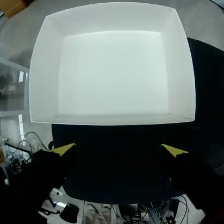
I need to know if pixel [199, 130] is closer than 70 centimetres to the camera. Write 1 for yes and 0 for no.
Answer:
1
I need to know if the white box at [111, 71] is closer than 20 centimetres to the camera. Write 1 for yes and 0 for no.
Answer:
0
I need to know if pixel [91, 133] is closer than 22 centimetres to the camera. Write 1 for yes and 0 for no.
Answer:
0
